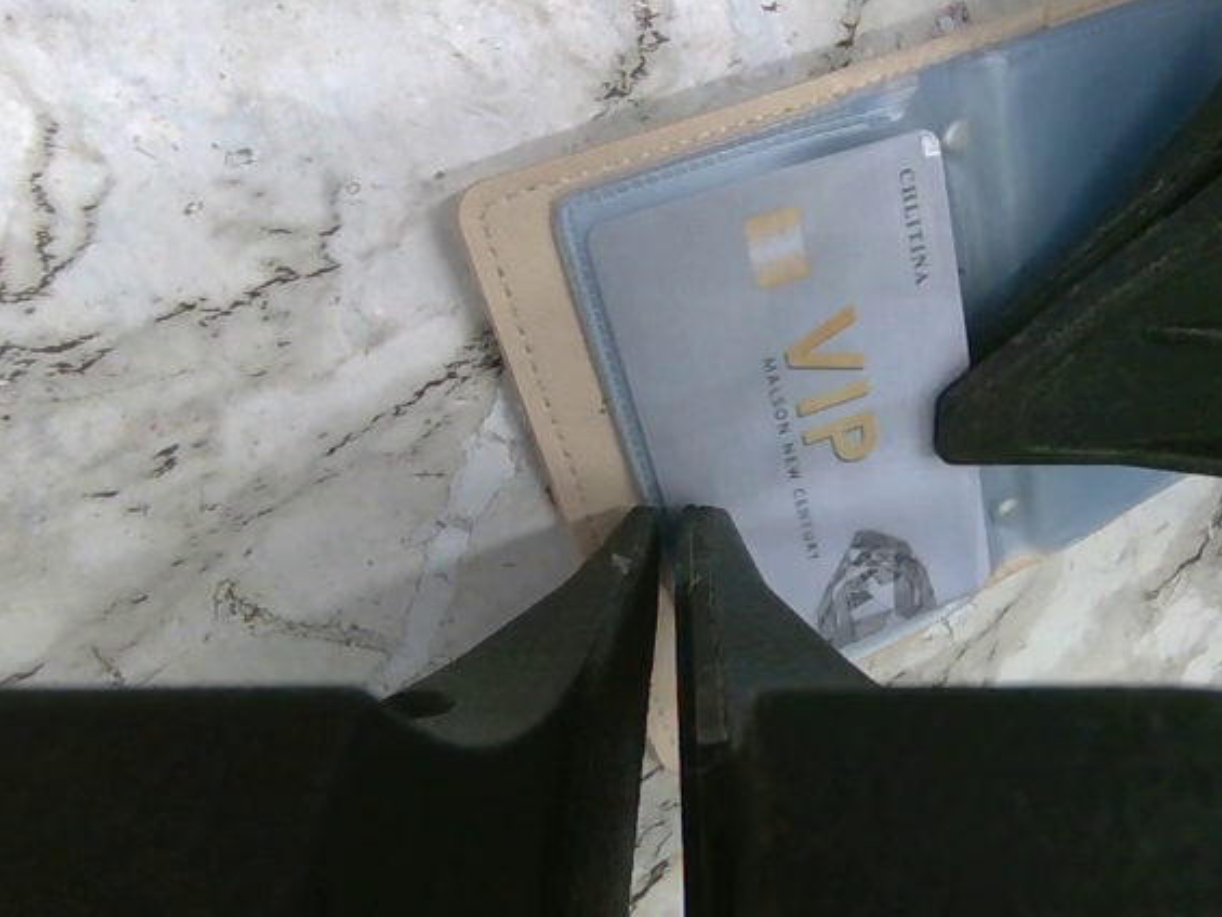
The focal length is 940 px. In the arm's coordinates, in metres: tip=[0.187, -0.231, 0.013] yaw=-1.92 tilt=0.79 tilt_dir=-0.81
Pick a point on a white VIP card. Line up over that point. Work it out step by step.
White VIP card: at (779, 290)
Going straight down, the gripper lands at: (655, 515)
Error right in the image ≈ 0.017 m
Error up in the image ≈ 0.037 m
Image right, in the arm's axes = (cos(yaw), sin(yaw)) = (cos(-1.92), sin(-1.92)) = (-0.342, -0.940)
Image up, in the arm's axes = (-sin(yaw), cos(yaw)) = (0.940, -0.342)
Move = error right * image right + error up * image up = 0.017 * (-0.342, -0.940) + 0.037 * (0.940, -0.342) = (0.029, -0.029) m
Target = tip + move = (0.187, -0.231) + (0.029, -0.029) = (0.216, -0.260) m
Distance to move = sqrt(0.029^2 + (-0.029)^2) = 0.041 m
Lined up to begin with (within 0.02 m)? 0.041 >= 0.02, so no
